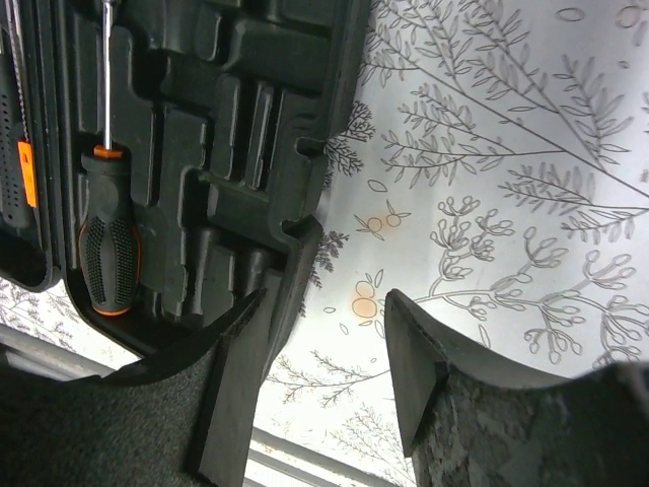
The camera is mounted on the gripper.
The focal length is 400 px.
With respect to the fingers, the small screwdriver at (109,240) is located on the left.
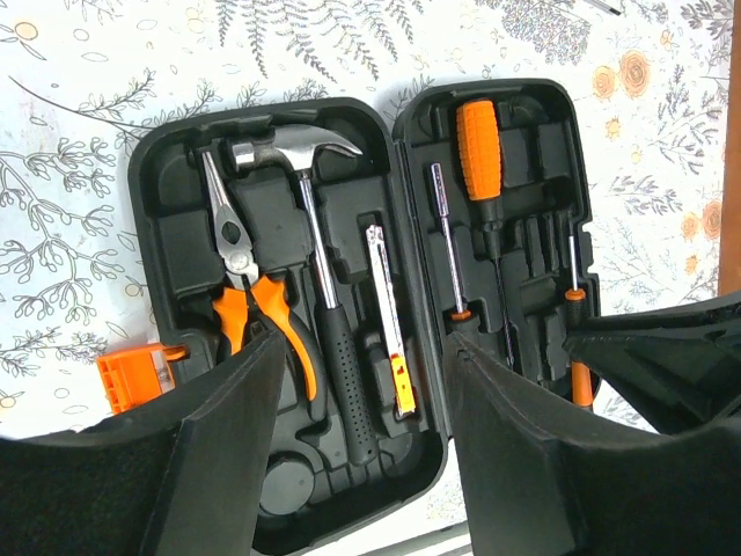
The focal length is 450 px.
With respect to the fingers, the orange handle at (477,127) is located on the right.
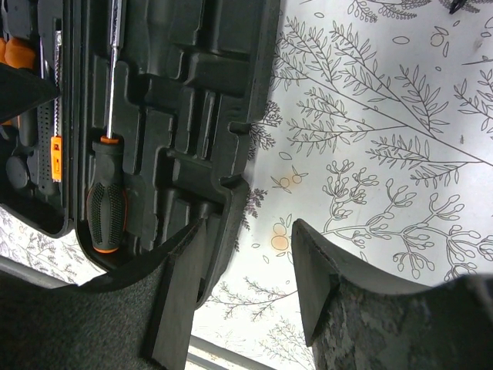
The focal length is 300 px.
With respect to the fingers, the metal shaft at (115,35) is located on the left.
